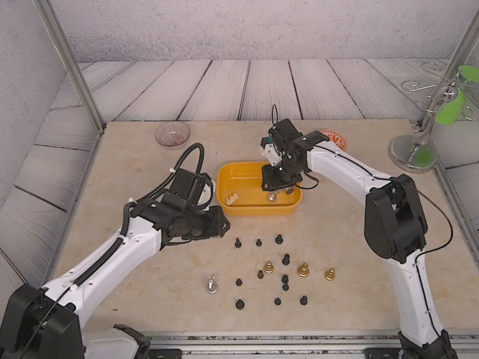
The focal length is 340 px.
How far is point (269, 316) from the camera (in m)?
0.819
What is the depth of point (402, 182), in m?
0.590
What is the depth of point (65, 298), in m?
0.431
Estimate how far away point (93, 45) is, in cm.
103.3
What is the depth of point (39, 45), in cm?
92.9
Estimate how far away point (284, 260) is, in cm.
89.7
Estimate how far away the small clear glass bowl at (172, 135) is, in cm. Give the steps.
True size ≈ 11.8 cm
Opposite edges: (155, 135), (190, 135)
Apparent size = 190 - 155 = 35 px
Depth = focal length × true size / apparent size = 340 × 11.8 / 35 = 114.6 cm
